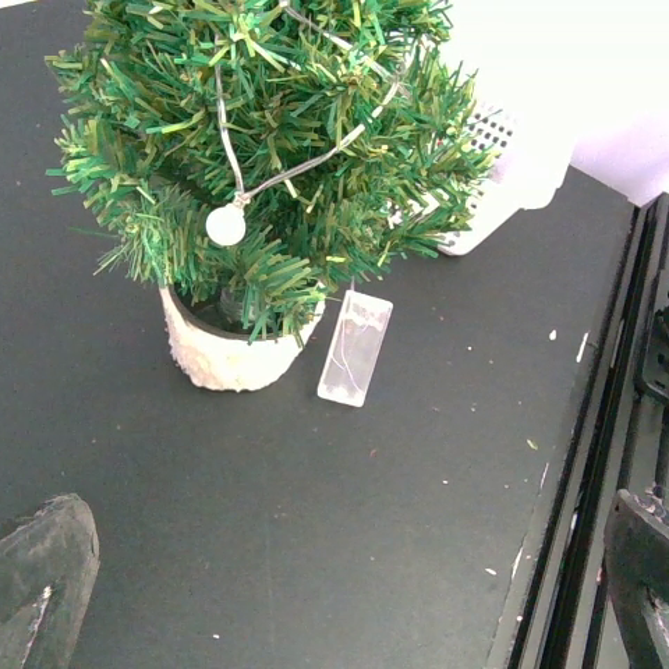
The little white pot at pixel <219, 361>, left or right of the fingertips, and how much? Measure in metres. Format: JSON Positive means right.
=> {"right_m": -0.083}
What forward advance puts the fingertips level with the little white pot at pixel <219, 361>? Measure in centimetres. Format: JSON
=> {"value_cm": 22.2}
